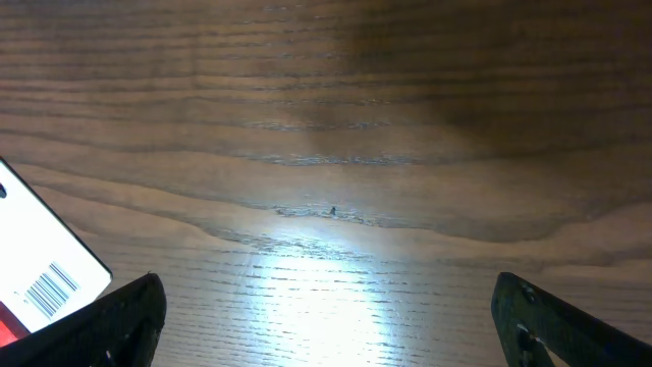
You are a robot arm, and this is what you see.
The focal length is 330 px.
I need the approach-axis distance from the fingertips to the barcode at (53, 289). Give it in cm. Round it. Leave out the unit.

8

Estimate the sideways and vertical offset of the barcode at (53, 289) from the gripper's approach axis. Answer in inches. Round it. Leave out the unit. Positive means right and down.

[-7, 3]

